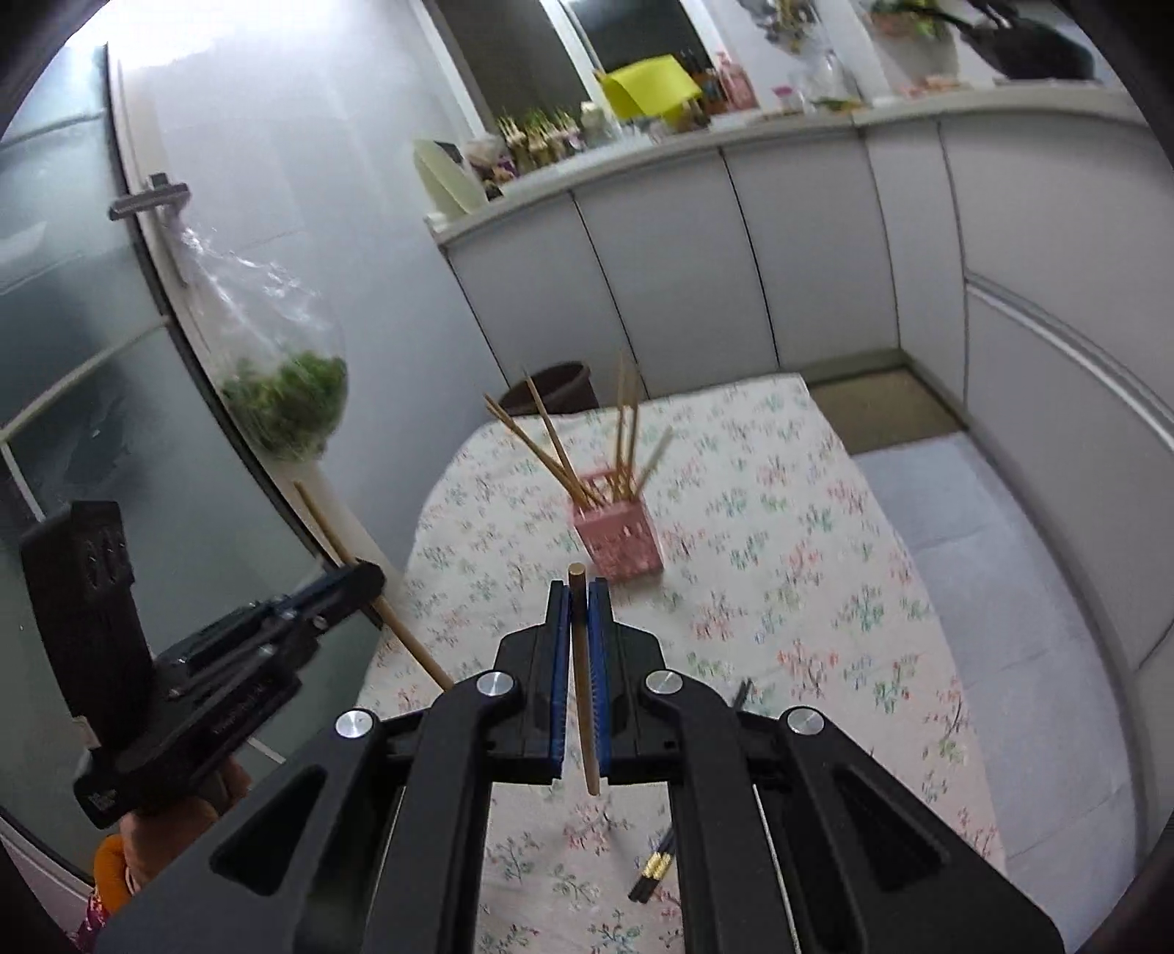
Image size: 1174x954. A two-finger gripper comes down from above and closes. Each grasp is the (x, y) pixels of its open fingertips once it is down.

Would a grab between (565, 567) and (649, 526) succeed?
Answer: No

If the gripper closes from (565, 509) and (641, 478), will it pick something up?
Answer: Yes

